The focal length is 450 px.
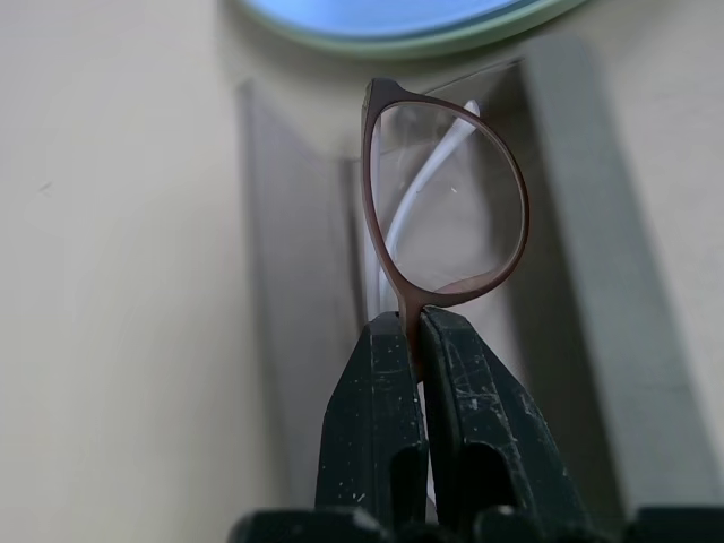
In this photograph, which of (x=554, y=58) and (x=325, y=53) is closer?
(x=554, y=58)

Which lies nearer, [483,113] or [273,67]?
[483,113]

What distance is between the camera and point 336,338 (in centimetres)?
13.9

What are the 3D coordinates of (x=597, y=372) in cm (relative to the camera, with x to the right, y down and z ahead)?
(5.6, 2.4, 10.7)

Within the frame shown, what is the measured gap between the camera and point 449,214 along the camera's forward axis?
5.05 inches

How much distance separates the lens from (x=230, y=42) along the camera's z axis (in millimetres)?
188

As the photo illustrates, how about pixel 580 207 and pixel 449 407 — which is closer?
pixel 449 407

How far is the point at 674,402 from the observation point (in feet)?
0.343

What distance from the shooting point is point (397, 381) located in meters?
0.072

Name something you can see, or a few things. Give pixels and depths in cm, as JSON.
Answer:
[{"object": "pale green plate", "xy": [453, 44], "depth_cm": 14.1}]

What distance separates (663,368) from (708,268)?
0.031 m

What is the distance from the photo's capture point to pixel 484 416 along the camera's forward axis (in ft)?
0.212

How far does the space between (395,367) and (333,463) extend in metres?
0.020

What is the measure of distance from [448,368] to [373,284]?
4.8cm

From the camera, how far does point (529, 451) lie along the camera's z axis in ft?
0.199

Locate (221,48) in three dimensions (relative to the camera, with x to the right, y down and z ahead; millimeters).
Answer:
(-60, -96, 189)

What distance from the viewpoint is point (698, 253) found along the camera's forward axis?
115 millimetres

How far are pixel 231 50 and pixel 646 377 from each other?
18.9 centimetres
